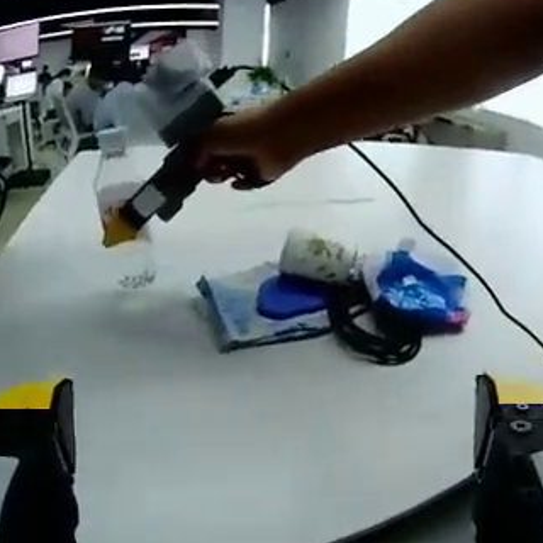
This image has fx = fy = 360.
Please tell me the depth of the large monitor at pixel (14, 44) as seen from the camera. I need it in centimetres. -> 242 centimetres.
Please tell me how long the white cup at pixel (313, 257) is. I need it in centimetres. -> 9 centimetres.
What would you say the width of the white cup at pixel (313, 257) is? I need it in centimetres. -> 5 centimetres.
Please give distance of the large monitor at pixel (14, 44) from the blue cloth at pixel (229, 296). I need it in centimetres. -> 353 centimetres.
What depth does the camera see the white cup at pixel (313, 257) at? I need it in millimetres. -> 409 millimetres.
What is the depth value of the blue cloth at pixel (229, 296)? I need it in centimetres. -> 41 centimetres.
